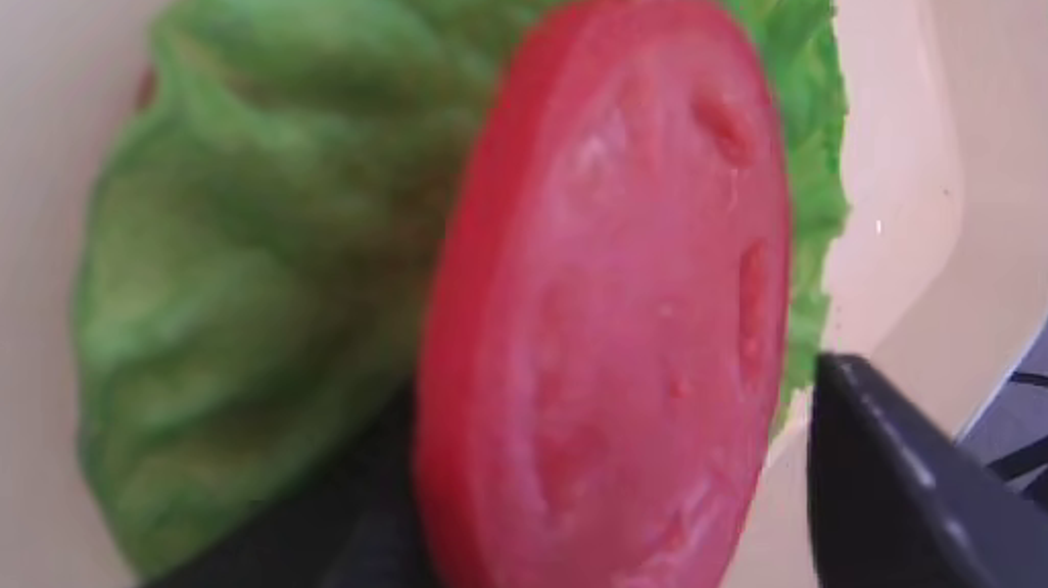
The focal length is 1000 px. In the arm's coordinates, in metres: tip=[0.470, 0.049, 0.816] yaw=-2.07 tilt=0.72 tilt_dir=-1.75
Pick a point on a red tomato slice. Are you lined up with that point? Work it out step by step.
Red tomato slice: at (603, 331)
Spot straight below the gripper: (652, 391)
Error right in the image ≈ -0.022 m
Error up in the image ≈ 0.017 m
Image right, in the arm's axes = (cos(yaw), sin(yaw)) = (cos(-2.07), sin(-2.07)) = (-0.479, -0.878)
Image up, in the arm's axes = (-sin(yaw), cos(yaw)) = (0.878, -0.479)
Move = error right · image right + error up · image up = -0.022 · (-0.479, -0.878) + 0.017 · (0.878, -0.479) = (0.025, 0.011) m
New position = tip + move = (0.470, 0.049) + (0.025, 0.011) = (0.495, 0.060) m
Length of the move = √(0.025² + 0.011²) = 0.027 m
Lined up (within 0.02 m)? 0.027 ≥ 0.02, so no
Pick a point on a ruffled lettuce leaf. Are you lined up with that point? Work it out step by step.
Ruffled lettuce leaf: at (297, 168)
Spot straight below the gripper: (652, 391)
Error right in the image ≈ -0.036 m
Error up in the image ≈ 0.030 m
Image right, in the arm's axes = (cos(yaw), sin(yaw)) = (cos(-2.07), sin(-2.07)) = (-0.479, -0.878)
Image up, in the arm's axes = (-sin(yaw), cos(yaw)) = (0.878, -0.479)
Move = error right · image right + error up · image up = -0.036 · (-0.479, -0.878) + 0.030 · (0.878, -0.479) = (0.044, 0.017) m
New position = tip + move = (0.470, 0.049) + (0.044, 0.017) = (0.514, 0.066) m
Length of the move = √(0.044² + 0.017²) = 0.047 m
Lined up (within 0.02 m)? 0.047 ≥ 0.02, so no
